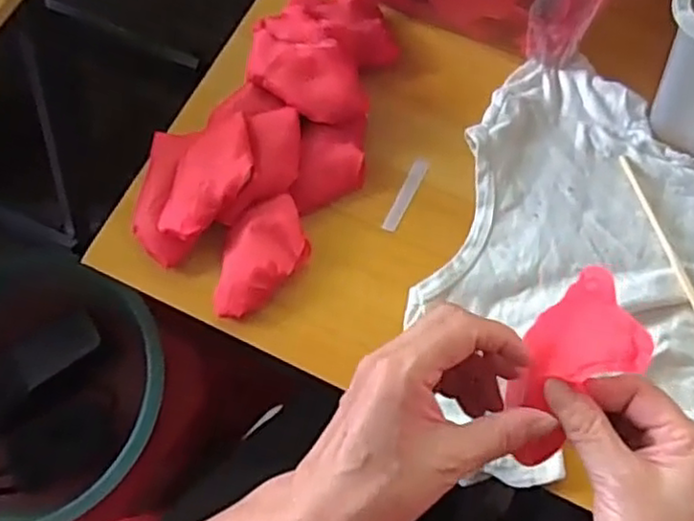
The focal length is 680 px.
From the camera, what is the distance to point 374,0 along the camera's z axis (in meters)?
0.53

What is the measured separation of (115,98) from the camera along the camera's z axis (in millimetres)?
1176

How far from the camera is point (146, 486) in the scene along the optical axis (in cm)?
69.7

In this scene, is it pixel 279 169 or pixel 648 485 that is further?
pixel 279 169

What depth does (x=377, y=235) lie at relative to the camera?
1.588 ft

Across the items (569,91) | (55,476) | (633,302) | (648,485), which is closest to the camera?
(648,485)

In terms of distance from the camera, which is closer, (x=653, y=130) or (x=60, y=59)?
(x=653, y=130)

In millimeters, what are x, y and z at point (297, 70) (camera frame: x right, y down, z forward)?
(-35, -137, 495)

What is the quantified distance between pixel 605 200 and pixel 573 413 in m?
0.21

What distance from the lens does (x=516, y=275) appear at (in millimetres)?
459

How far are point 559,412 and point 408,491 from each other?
81mm

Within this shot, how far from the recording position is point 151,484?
27.53 inches

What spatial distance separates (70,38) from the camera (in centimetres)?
110.1

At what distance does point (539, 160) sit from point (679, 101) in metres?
0.10

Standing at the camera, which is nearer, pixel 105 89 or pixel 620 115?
pixel 620 115

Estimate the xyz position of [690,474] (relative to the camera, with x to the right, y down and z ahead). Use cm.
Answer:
(15.6, 9.7, 29.8)

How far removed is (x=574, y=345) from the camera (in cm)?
33.2

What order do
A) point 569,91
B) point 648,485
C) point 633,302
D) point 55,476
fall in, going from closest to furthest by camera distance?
point 648,485
point 633,302
point 569,91
point 55,476

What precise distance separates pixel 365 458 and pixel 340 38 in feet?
1.04

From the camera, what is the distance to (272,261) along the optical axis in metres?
0.47

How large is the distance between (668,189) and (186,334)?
18.28 inches

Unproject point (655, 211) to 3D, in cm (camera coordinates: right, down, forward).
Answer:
(22.2, -3.5, 47.1)

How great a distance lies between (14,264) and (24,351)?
82mm
